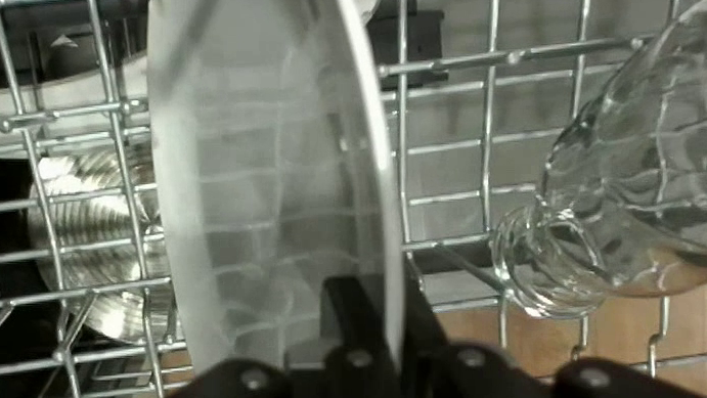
The z-distance from the camera to pixel x=36, y=317 is 375mm.
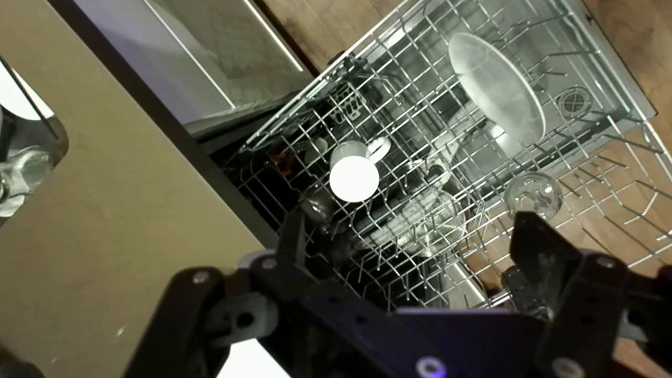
The z-distance from the camera to pixel x=67, y=360 is 581mm.
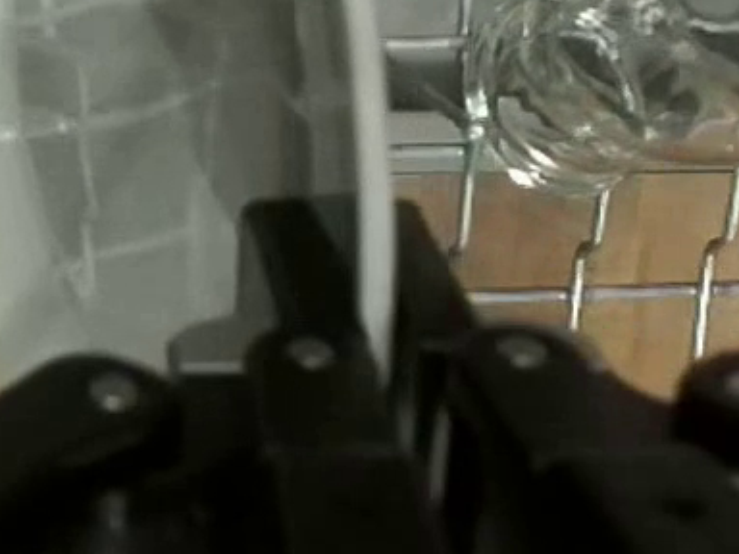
The z-distance from the camera to pixel x=102, y=20 is 233mm.
